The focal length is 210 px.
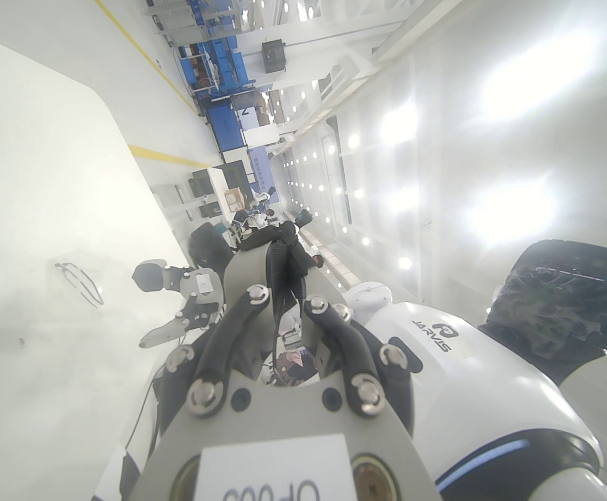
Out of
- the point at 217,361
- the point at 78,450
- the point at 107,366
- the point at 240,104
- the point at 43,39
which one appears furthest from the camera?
the point at 240,104

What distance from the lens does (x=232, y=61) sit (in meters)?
4.54

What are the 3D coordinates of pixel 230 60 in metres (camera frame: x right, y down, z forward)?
(-1.309, -4.017, 4.526)

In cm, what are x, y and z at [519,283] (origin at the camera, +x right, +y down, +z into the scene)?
(42.9, 6.5, 39.8)

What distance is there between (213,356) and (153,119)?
3.34m

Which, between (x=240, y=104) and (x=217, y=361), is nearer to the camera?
(x=217, y=361)

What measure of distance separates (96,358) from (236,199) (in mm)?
2220

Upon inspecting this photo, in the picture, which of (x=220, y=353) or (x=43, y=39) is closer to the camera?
(x=220, y=353)

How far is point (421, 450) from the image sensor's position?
278 mm

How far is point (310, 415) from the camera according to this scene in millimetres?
60

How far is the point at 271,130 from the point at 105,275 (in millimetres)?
6607

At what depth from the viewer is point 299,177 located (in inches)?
259.27

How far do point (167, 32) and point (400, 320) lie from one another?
565.9 centimetres

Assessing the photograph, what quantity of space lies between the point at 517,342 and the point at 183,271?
569 millimetres

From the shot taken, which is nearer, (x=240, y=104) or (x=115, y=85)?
(x=115, y=85)

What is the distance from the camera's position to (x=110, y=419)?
1.081 ft

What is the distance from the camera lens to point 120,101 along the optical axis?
1.94 metres

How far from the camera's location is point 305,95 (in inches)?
239.68

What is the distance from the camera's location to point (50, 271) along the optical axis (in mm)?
311

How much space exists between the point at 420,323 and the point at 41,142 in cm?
72.1

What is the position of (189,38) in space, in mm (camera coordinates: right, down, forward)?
(-1918, -3952, 3980)

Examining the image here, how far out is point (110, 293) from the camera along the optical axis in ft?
1.32

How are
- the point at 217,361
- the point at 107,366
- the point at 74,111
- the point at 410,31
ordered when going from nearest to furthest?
the point at 217,361 → the point at 107,366 → the point at 74,111 → the point at 410,31
